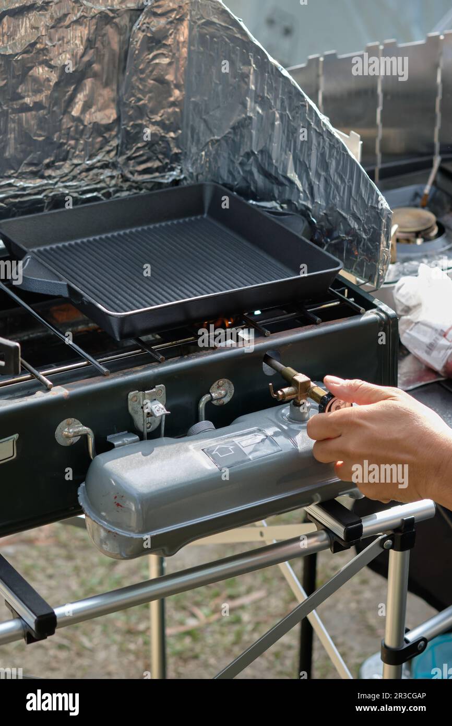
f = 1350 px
How much farther the stove burner ring at (414, 225) is than the surface at (31, 90) from the camera: 0.2 m.
The distance separating the stove burner ring at (414, 225) and the cooking stand leg at (396, 608) is roughly 0.5 m.
Relative to the camera, the cooking stand leg at (396, 608) sits at a depth of 1.3 m.
The range from the camera to the surface at (419, 229) is 1.6 m.
